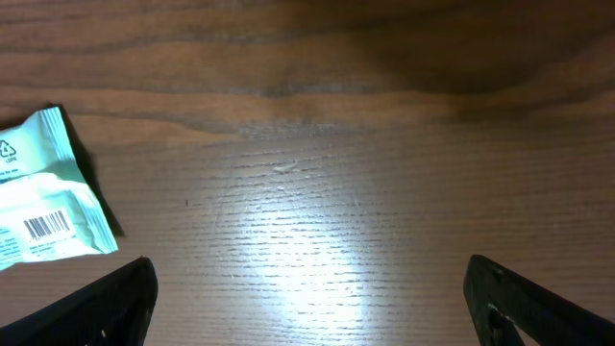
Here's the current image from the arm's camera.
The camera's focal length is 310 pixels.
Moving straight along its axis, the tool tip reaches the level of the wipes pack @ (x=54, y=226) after 0.072 meters.
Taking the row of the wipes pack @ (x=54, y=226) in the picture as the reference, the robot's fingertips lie below it.
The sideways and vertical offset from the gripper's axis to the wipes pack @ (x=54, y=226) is 0.141 meters to the left and 0.029 meters down.
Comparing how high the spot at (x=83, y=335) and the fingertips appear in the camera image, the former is lower.
